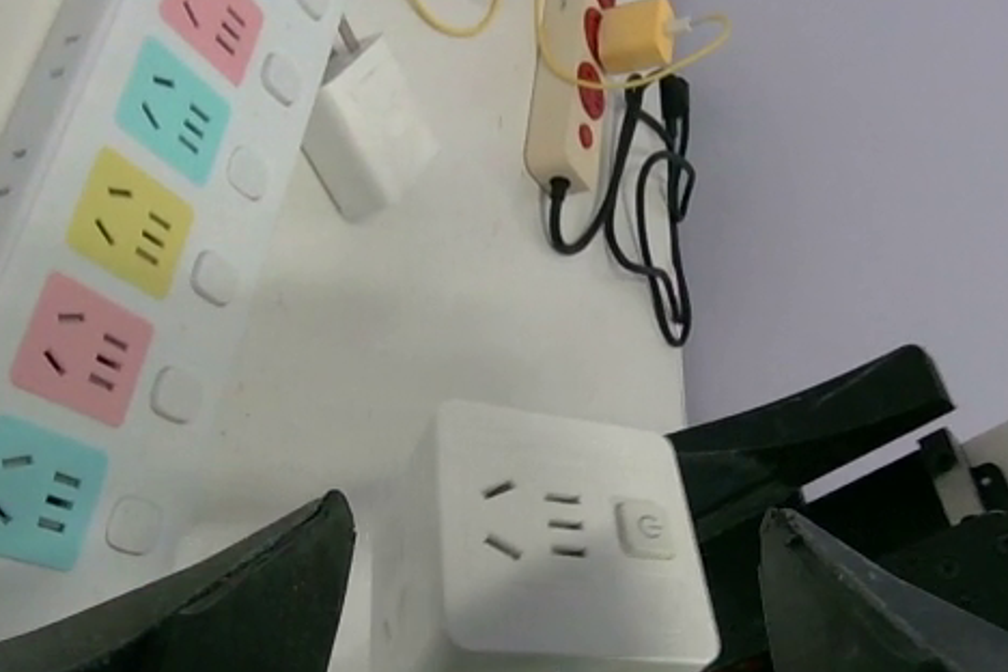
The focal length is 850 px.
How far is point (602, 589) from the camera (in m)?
0.17
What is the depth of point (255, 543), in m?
0.12
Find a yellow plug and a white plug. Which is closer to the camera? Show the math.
Yellow plug: at (638, 33), depth: about 54.3 cm
White plug: at (365, 134), depth: about 34.3 cm
Depths: 34.3 < 54.3
Closer to the camera: white plug
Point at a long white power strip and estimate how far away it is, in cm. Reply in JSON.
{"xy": [141, 231], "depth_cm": 25.2}
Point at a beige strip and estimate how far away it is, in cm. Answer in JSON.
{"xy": [552, 126], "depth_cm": 52.3}
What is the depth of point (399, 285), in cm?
40.8
